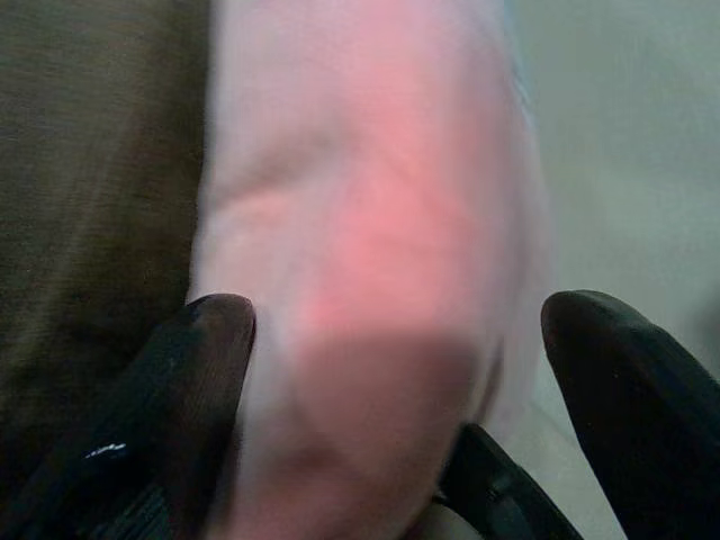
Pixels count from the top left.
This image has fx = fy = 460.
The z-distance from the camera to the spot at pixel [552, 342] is 9.4 cm.
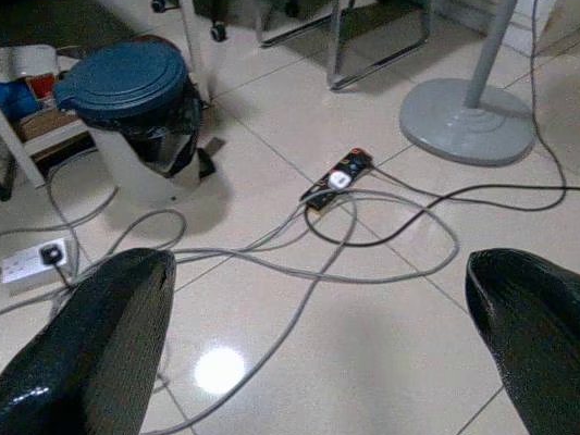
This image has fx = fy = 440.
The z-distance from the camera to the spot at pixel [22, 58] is 109.6 cm.
